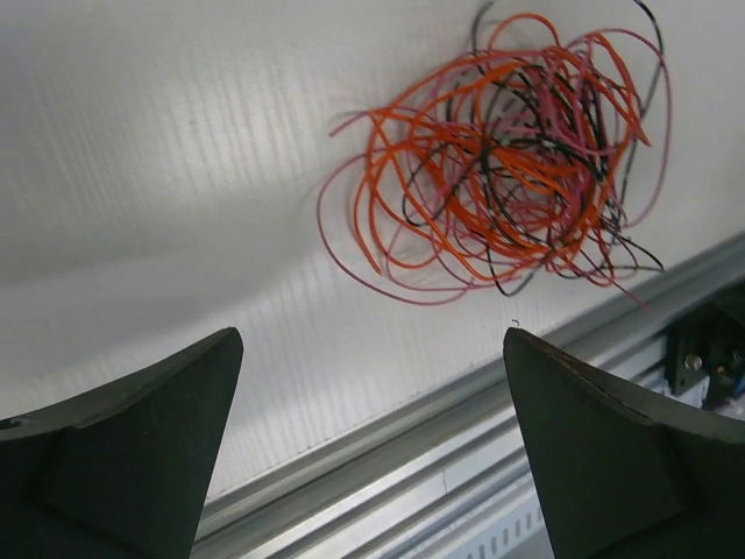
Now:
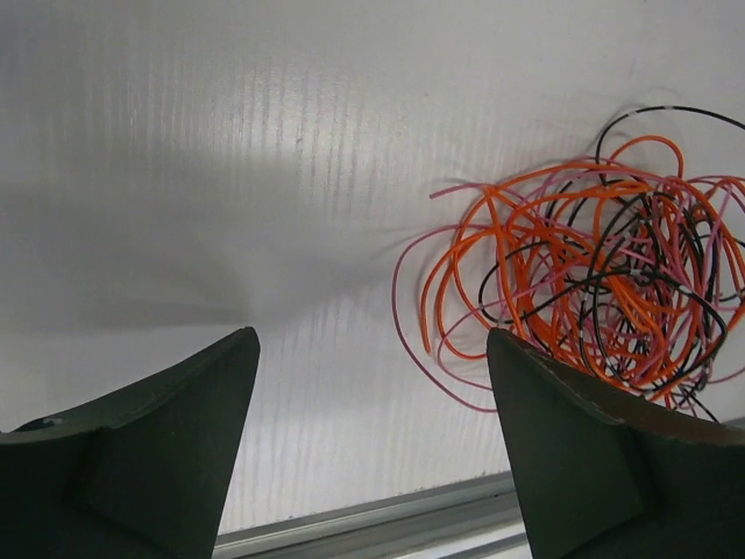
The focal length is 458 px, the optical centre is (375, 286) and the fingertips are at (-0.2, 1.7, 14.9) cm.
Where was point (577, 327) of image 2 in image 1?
[503, 209]
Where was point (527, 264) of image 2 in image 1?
[441, 168]
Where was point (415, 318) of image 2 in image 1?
[357, 246]
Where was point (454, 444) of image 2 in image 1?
[434, 346]
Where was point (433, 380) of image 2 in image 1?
[393, 297]
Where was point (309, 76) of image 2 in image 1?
[179, 62]
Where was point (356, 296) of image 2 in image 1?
[296, 244]
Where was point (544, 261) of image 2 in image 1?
[455, 161]
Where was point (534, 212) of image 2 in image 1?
[431, 118]
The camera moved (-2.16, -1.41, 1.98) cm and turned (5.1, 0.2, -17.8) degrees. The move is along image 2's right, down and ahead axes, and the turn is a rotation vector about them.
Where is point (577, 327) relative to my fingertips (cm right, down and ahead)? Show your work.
In image 1: (503, 209)
Lens distortion: small
Without the rotation = (503, 209) rotated by (-5.1, -0.2, 17.8) degrees = (511, 292)
Disparity in x = 511 − 577 = -66 px
Pixels from centre = 511 − 375 = 136 px
Depth = (focal length × move right − pixels from centre × move ahead) ÷ disparity = (458 × (-2.16) − 136 × 1.98) ÷ (-66) = (-989.28 − 269.28) ÷ (-66) = -1258.56 ÷ (-66) = 19.1 cm
Right of the camera = (x − centre x) × depth ÷ focal length = (577 − 375) × 19.1 ÷ 458 = 8.4 cm
Down from the camera = (y − centre y) × depth ÷ focal length = (327 − 286) × 19.1 ÷ 458 = 1.7 cm
Offset = (right, down, depth) − fingertips = (8.4, 1.7, 19.1) − (-0.2, 1.7, 14.9) = (8.6, 0.0, 4.2) cm
Is that point where the fingertips would close? no
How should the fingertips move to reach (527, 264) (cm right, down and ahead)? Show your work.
In image 1: (441, 168)
Lens distortion: small
Without the rotation = (441, 168) rotated by (-5.1, -0.2, 17.8) degrees = (464, 235)
Disparity in x = 464 − 527 = -63 px
Pixels from centre = 464 − 375 = 89 px
Depth = (focal length × move right − pixels from centre × move ahead) ÷ disparity = (458 × (-2.16) − 89 × 1.98) ÷ (-63) = (-989.28 − 176.22) ÷ (-63) = -1165.5 ÷ (-63) = 18.5 cm
Right of the camera = (x − centre x) × depth ÷ focal length = (527 − 375) × 18.5 ÷ 458 = 6.1 cm
Down from the camera = (y − centre y) × depth ÷ focal length = (264 − 286) × 18.5 ÷ 458 = -0.9 cm
Offset = (right, down, depth) − fingertips = (6.1, -0.9, 18.5) − (-0.2, 1.7, 14.9) = (6.3, -2.6, 3.6) cm
Is that point where the fingertips would close? no
